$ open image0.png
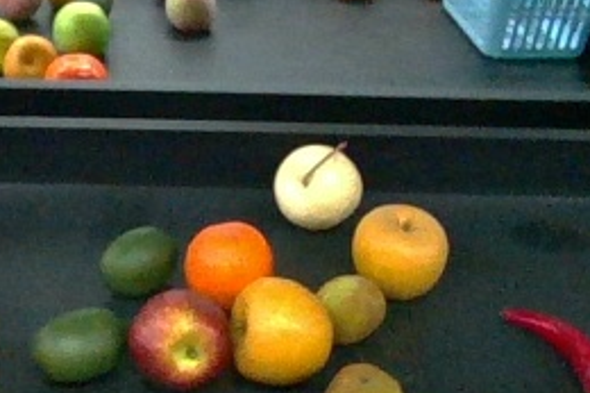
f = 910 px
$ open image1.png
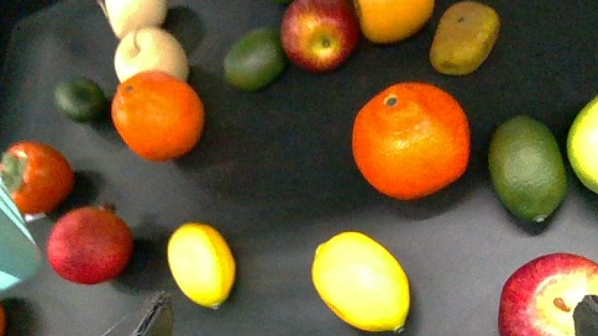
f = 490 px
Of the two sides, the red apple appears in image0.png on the left.
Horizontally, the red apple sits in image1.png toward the right.
